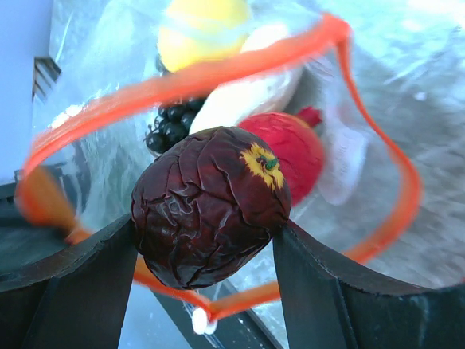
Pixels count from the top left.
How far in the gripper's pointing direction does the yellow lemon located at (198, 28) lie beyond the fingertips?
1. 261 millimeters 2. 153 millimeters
2
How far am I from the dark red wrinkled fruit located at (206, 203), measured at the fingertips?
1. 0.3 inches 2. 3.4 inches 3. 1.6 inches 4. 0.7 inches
3
